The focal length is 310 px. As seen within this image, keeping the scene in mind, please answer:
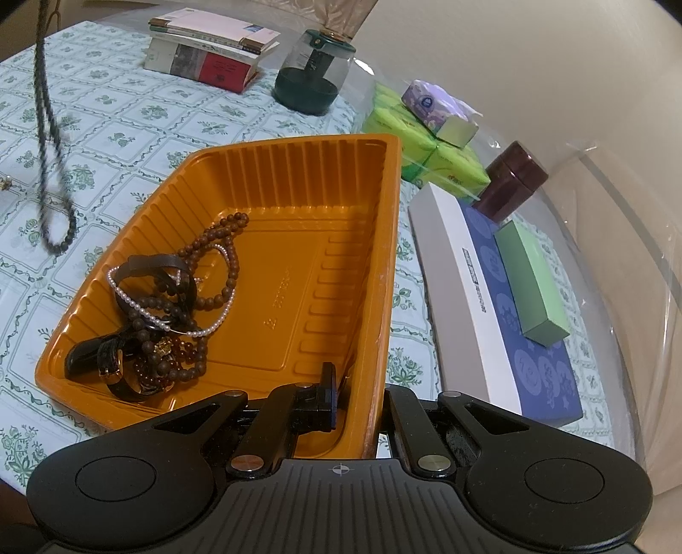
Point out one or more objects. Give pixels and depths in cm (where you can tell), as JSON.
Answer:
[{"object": "blue-and-white box", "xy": [503, 307], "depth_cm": 35.7}, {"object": "brown canister", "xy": [514, 181], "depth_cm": 53.6}, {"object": "green glass jar", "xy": [310, 81]}, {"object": "green box", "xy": [532, 285], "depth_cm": 36.4}, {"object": "orange plastic tray", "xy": [298, 238], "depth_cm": 25.9}, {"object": "patterned tablecloth", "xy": [106, 127], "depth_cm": 28.2}]

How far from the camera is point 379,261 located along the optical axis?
0.137 metres

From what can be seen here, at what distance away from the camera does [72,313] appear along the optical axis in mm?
137

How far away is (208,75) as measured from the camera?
0.428 metres

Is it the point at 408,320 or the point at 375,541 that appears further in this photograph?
the point at 408,320

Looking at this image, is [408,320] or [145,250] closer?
[145,250]

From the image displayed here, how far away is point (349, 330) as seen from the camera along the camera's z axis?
197 millimetres

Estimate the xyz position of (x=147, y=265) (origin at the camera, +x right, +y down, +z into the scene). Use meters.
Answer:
(-0.126, -0.020, 0.181)

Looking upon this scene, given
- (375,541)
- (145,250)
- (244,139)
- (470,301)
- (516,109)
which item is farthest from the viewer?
(516,109)

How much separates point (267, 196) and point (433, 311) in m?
0.219

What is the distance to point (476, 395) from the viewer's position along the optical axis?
0.269 metres

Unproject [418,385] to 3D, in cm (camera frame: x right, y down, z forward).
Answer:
(7.6, 8.7, 29.4)

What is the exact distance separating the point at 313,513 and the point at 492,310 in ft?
1.131

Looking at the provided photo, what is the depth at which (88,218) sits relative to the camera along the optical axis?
222mm

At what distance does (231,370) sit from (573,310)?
83.3 cm

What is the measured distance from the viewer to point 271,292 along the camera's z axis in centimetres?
22.7

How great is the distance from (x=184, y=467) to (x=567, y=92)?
168.3cm

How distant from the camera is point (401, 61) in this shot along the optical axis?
3.363ft
